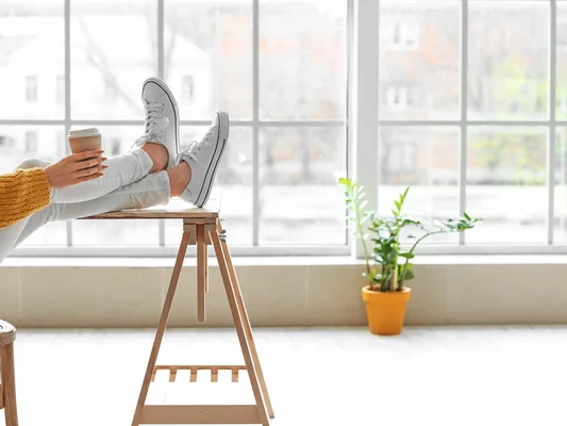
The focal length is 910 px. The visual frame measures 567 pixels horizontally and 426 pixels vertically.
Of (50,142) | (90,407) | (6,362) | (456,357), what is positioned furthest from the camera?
(50,142)

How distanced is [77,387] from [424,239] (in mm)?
2135

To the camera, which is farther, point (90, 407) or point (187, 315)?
point (187, 315)

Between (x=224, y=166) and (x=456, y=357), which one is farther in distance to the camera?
(x=224, y=166)

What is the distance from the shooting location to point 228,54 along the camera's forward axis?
475 cm

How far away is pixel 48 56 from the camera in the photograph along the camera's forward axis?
15.5 feet

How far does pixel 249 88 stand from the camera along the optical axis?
15.6 feet

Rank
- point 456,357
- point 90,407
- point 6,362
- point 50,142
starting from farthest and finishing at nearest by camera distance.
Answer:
point 50,142 > point 456,357 > point 90,407 > point 6,362

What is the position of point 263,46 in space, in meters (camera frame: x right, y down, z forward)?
(-0.11, -0.87, 4.75)

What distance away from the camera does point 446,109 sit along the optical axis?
15.8ft

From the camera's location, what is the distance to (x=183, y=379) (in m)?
3.65

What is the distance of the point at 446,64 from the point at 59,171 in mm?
2823

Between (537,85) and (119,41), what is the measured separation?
2.23 metres

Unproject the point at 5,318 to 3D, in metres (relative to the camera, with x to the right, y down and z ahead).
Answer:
(-1.36, 0.52, 4.43)

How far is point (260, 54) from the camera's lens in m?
4.76

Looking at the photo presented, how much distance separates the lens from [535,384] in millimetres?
3487

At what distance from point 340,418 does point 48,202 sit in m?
1.24

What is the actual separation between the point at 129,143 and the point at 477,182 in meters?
1.86

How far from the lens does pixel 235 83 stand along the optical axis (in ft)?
15.6

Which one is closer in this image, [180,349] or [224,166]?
[180,349]

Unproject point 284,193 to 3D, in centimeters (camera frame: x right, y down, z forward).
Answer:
(1, -10, 481)

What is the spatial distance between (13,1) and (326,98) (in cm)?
170

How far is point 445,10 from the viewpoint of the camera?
188 inches
